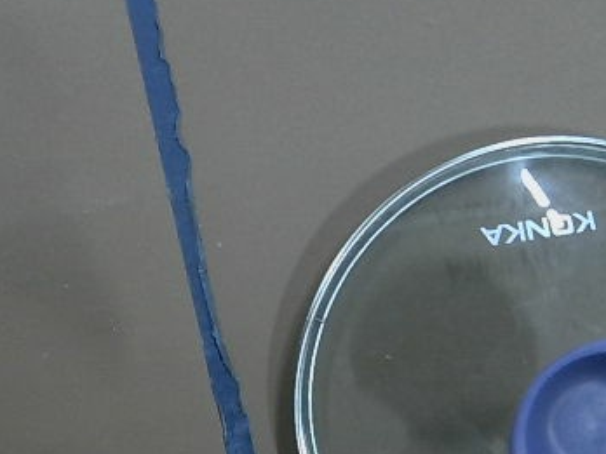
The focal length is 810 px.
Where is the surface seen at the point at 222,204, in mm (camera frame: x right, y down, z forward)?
(-27, -8, 269)

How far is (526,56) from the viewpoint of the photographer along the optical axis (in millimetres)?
276

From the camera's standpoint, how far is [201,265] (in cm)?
26.9

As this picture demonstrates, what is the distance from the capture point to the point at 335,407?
27.4 cm

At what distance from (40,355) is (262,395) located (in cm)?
7.5

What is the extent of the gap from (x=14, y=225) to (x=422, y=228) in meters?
0.135

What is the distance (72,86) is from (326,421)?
0.140 m

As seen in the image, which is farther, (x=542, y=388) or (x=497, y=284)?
(x=497, y=284)

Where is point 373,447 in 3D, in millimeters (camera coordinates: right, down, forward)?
(24, 75, 276)

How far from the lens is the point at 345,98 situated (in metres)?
0.271

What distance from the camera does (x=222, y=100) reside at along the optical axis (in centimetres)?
26.7

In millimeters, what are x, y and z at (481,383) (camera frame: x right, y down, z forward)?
(60, 53, 279)

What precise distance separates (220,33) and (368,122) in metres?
0.057

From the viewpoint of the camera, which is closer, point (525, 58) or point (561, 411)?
point (561, 411)

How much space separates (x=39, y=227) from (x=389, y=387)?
12.9 centimetres

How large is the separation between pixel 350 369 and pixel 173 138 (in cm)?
9.8

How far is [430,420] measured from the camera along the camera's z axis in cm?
27.8

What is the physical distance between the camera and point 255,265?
0.271 meters

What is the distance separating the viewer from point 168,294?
26.9cm

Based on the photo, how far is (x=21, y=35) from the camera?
0.259 metres

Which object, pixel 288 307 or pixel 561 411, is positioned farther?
pixel 288 307
